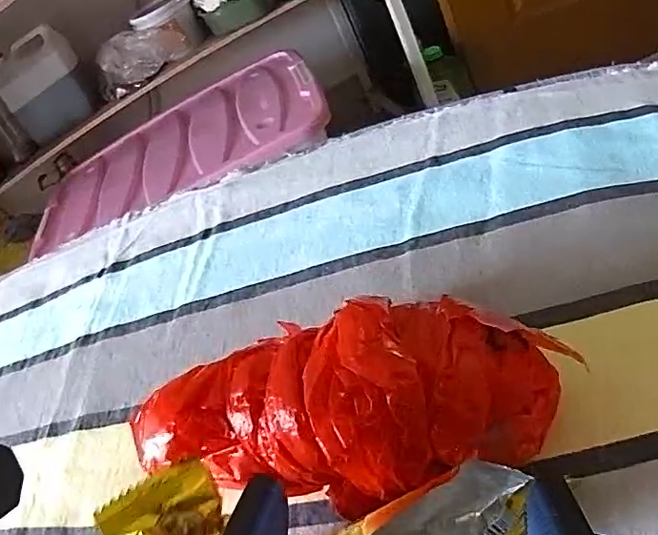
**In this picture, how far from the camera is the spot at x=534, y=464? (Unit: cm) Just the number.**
13.9

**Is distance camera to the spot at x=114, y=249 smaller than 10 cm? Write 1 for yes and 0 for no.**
0

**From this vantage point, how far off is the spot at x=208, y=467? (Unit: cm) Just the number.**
14.8

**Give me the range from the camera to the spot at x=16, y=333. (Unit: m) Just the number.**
0.316

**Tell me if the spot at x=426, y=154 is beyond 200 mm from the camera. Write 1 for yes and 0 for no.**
1

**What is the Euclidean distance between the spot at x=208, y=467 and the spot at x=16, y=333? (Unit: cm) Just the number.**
23.0

